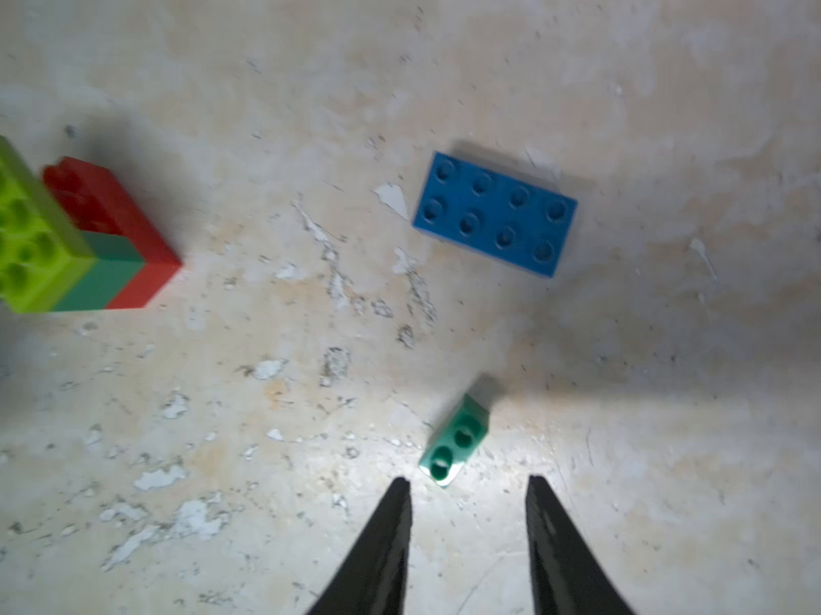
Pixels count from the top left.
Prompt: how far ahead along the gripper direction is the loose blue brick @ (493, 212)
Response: 7.8 centimeters

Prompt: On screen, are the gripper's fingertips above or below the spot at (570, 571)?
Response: above

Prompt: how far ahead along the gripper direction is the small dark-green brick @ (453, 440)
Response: 4.0 centimeters

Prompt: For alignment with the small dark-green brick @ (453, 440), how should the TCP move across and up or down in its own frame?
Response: left: 0.3 centimeters, down: 2.4 centimeters

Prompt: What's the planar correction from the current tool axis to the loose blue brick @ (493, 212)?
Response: right: 1.3 centimeters, up: 5.4 centimeters

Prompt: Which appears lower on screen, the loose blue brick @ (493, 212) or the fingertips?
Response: the fingertips

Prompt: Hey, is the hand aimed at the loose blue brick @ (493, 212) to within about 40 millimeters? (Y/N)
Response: N

